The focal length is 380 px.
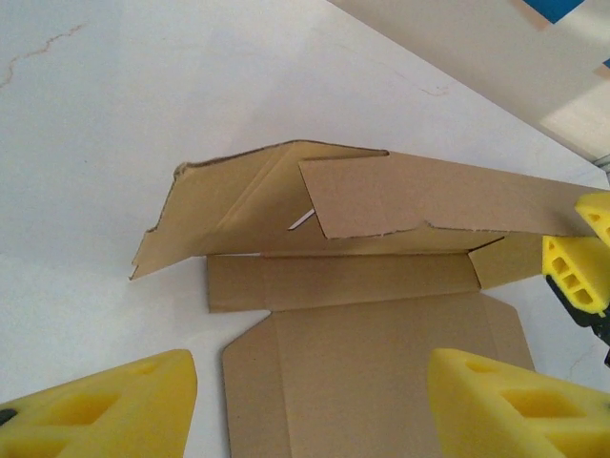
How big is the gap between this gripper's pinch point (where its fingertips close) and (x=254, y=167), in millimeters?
104

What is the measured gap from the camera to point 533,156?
62.7 cm

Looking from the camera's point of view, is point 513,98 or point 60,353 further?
point 513,98

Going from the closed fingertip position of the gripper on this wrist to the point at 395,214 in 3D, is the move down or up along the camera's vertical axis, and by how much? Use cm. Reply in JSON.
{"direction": "up", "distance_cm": 4.1}

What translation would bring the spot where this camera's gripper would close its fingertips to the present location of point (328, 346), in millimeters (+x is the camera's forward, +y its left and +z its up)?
(224, -18, -65)

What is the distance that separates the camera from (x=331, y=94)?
0.434m

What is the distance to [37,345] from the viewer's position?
0.224 metres

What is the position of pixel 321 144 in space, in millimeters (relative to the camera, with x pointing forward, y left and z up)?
(173, -7, 39)

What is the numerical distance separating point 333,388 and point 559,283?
0.609ft

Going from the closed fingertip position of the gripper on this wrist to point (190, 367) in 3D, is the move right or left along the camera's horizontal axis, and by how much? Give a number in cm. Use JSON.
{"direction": "left", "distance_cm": 3.0}

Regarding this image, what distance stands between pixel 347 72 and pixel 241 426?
0.401m

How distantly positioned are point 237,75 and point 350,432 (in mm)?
343

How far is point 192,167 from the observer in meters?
0.141

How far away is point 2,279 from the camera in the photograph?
8.95 inches

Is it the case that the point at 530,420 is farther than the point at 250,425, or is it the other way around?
the point at 250,425

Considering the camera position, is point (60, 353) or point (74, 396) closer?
point (74, 396)

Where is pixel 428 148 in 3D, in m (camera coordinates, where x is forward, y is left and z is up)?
(0.489, -0.161, 0.105)

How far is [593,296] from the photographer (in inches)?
9.24

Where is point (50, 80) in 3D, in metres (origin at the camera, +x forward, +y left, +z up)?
(0.284, 0.195, 0.113)

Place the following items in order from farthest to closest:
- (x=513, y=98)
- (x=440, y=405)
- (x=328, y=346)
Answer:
(x=513, y=98)
(x=328, y=346)
(x=440, y=405)

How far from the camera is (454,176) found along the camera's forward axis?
0.700 ft

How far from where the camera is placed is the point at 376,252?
0.376 m

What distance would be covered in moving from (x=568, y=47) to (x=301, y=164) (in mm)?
591

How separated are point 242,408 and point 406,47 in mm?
538

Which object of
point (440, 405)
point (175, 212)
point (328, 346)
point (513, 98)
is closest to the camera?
point (440, 405)

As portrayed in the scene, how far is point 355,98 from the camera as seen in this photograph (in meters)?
0.452

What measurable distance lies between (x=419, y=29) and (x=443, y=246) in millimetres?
337
